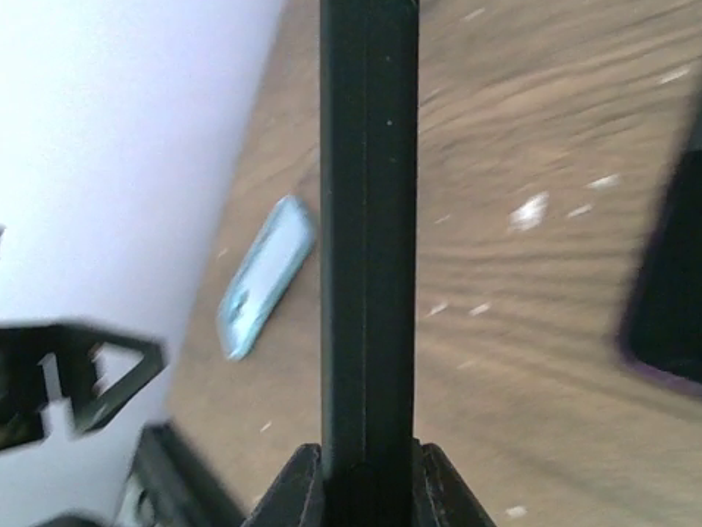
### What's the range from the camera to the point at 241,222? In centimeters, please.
From where the picture was taken, the point at 241,222 is about 64.8 centimeters away.

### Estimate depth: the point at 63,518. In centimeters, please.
The camera sees the point at 63,518 at a depth of 44.1 centimeters.

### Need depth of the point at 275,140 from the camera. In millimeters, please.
Measured from the camera, the point at 275,140 is 628 millimeters away.

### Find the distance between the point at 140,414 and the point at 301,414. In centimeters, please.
The real-world distance between the point at 140,414 and the point at 301,414 is approximately 41.5 centimeters.

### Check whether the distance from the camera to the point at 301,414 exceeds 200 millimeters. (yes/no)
yes

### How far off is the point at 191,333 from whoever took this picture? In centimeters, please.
The distance between the lens and the point at 191,333 is 68.5 centimeters.

